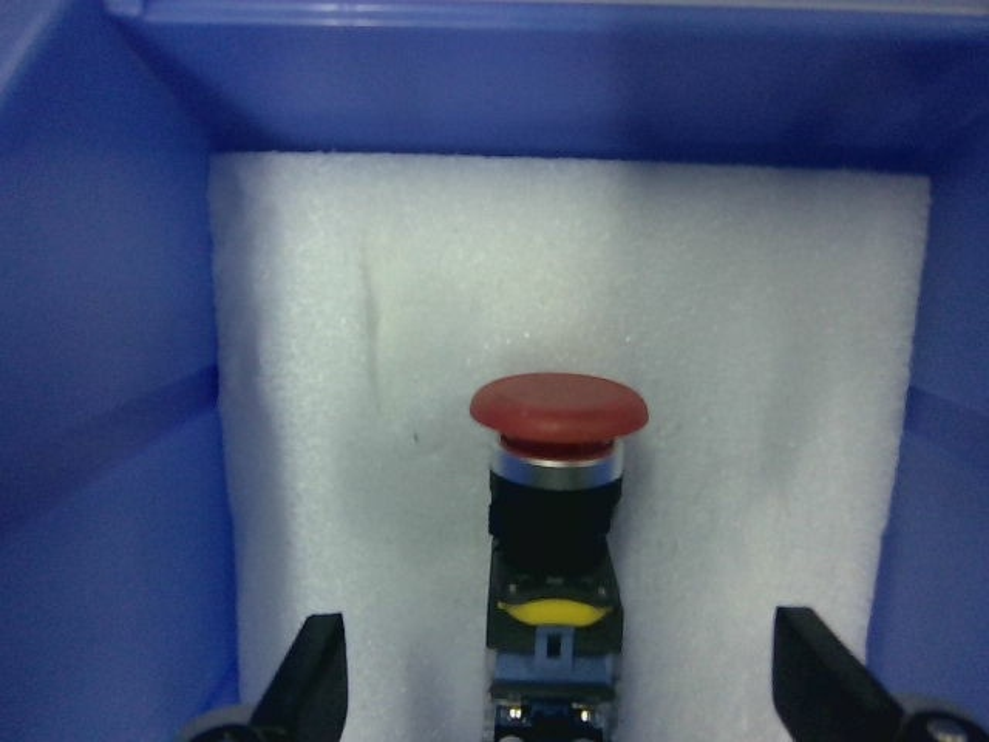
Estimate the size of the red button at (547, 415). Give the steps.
True size ≈ 3.6 cm
Edge pixels: (472, 415), (646, 415)
Size in the image = 646 - 472 = 174 px
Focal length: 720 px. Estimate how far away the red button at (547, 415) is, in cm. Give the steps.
Depth = focal length × true size / size in the image = 720 × 3.6 / 174 = 14.9 cm
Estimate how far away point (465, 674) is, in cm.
18.8
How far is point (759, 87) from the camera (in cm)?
14.1
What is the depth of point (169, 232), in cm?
15.2
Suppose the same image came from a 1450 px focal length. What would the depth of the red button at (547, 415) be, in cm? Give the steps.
Depth = focal length × true size / size in the image = 1450 × 3.6 / 174 = 30.0 cm
